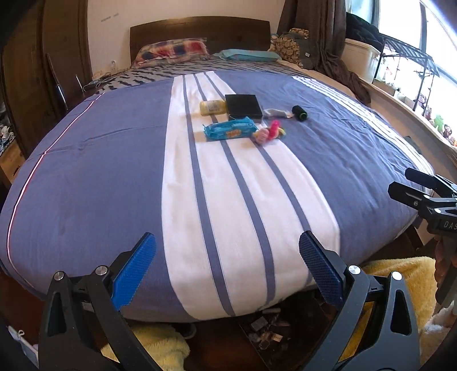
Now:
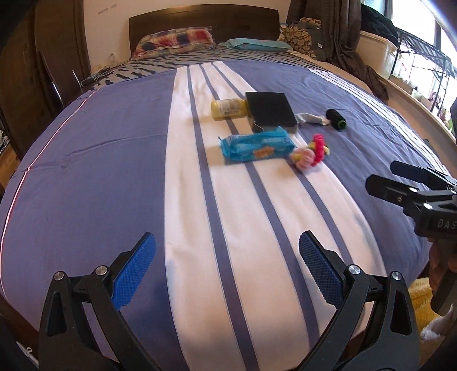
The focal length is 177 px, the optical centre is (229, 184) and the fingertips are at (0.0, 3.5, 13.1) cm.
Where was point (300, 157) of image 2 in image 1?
[258, 134]
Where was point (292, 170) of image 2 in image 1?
[253, 144]
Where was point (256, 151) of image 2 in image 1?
[228, 132]
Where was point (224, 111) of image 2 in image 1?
[209, 108]
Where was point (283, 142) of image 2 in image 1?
[247, 126]
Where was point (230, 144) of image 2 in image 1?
[210, 129]
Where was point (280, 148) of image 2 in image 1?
[245, 130]
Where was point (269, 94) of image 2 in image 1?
[243, 96]
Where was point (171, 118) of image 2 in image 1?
[170, 115]
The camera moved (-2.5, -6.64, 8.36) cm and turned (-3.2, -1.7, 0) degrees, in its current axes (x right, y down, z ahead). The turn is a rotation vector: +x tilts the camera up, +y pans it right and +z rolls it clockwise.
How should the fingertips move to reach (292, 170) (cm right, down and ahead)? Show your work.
Same point in image 1: (253, 144)
Lens distortion: small
Without the rotation = (253, 144) rotated by (3.2, 1.7, 0) degrees = (259, 133)
Disparity in y = 133 − 170 = -37 px
Pixels from centre = 133 − 184 = -51 px
Depth = (focal length × move down − pixels from centre × move ahead) / disparity = (177 × (-6.64) − (-51) × 8.36) / (-37) = (-1175.28 − (-426.36)) / (-37) = -748.92 / (-37) = 20.2 cm
Right of the camera ≈ 7.5 cm
Down from the camera ≈ -1.6 cm
From the fingertips = (right, down, depth) − fingertips = (7.5, -1.6, 20.2) − (0.0, 3.5, 13.1) = (7.5, -5.1, 7.1) cm
Between the fingers? no
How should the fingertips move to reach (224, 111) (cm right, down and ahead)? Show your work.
Same point in image 1: (209, 108)
Lens distortion: too large to triangulate
Depth ≈ 27.1 cm
Right of the camera ≈ -0.7 cm
Down from the camera ≈ -12.0 cm
From the fingertips = (right, down, depth) − fingertips = (-0.7, -12.0, 27.1) − (0.0, 3.5, 13.1) = (-0.7, -15.5, 14.0) cm
Between the fingers? no
